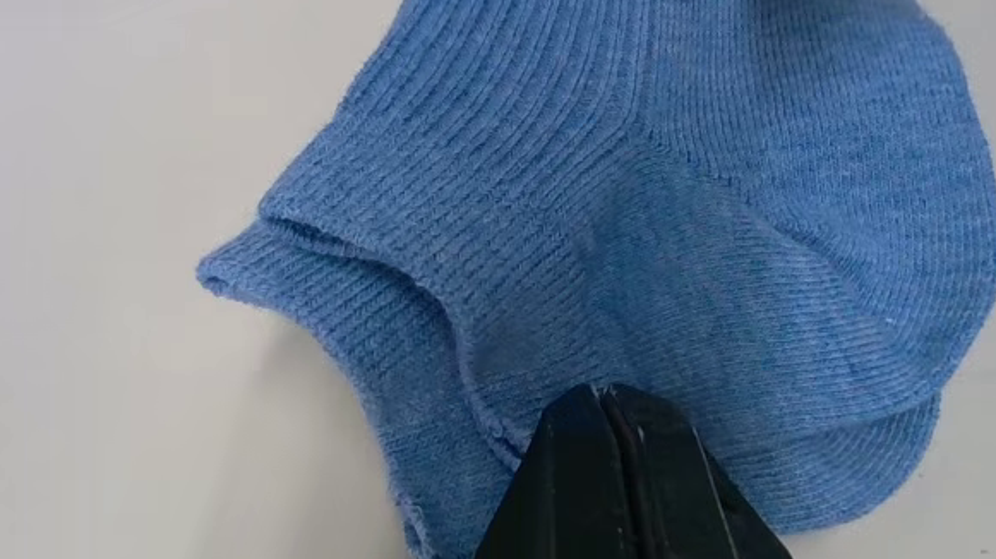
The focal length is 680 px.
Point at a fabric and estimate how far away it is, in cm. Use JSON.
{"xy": [672, 163], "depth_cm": 10.8}
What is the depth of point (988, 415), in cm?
9.9
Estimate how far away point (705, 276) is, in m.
0.098
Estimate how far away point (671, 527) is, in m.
0.063
